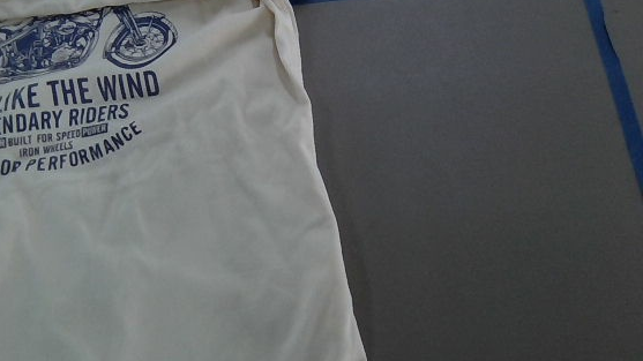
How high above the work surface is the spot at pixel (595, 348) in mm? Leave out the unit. 0
